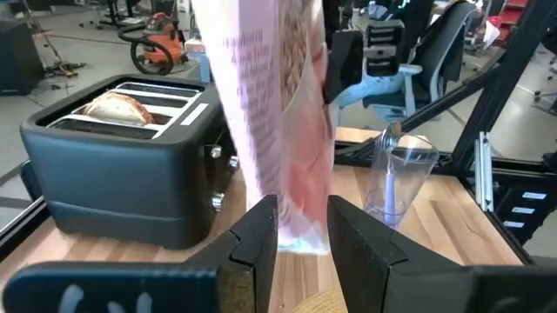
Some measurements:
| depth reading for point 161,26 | 356.7 cm. |
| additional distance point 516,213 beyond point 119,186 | 29.9 cm. |
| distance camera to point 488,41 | 422.4 cm. |
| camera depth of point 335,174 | 58.7 cm. |
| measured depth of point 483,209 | 53.0 cm. |
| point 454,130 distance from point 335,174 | 284.0 cm. |
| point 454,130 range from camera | 286.2 cm. |
